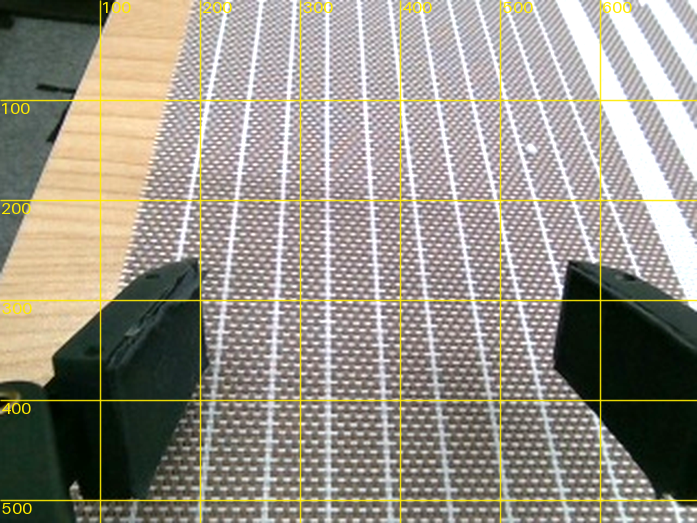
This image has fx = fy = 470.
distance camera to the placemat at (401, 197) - 14.3 centimeters
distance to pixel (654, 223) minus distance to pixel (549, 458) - 4.1 centimeters
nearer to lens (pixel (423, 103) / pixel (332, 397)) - pixel (332, 397)
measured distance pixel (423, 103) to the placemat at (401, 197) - 4.3 centimeters
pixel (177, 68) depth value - 15.9 centimeters
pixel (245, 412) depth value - 10.6 centimeters
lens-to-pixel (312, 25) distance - 18.0 centimeters
